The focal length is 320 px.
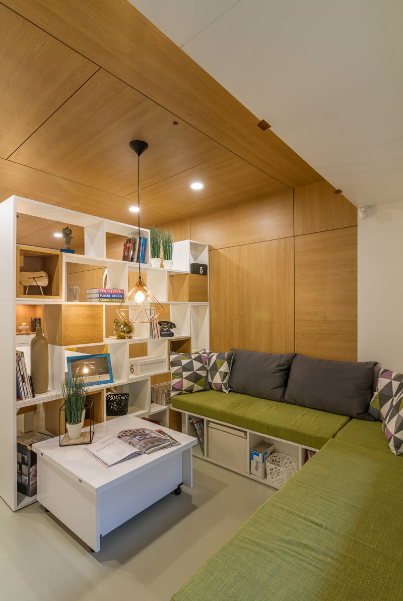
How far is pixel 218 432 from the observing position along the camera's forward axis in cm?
301

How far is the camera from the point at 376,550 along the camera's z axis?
1.25m

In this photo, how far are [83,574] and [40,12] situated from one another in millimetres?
2754

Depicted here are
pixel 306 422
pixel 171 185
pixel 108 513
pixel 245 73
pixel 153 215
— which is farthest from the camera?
pixel 153 215

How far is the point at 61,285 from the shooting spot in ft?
8.41

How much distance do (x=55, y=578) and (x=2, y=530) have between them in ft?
2.07

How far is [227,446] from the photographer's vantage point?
116 inches

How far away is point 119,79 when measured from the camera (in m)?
1.75

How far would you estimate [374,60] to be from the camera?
42.4 inches

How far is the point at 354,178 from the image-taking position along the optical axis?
211 centimetres

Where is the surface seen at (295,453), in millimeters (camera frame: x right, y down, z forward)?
(808, 1308, 2748)

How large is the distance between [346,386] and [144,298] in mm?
1826

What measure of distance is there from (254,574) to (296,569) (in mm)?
156

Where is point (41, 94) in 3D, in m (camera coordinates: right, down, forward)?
(-0.92, -1.19, 1.85)

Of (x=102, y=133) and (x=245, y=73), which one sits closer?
(x=245, y=73)

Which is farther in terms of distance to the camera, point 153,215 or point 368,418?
point 153,215

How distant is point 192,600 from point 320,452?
1290 mm

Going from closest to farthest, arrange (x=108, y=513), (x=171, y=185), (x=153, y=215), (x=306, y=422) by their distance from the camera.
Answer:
(x=108, y=513)
(x=306, y=422)
(x=171, y=185)
(x=153, y=215)

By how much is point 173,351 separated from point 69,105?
2625 mm

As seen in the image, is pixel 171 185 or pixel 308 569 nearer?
pixel 308 569

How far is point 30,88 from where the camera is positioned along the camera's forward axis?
180 centimetres

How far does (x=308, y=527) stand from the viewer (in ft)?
4.54

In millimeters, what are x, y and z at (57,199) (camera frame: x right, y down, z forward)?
(-1675, -1172, 3729)
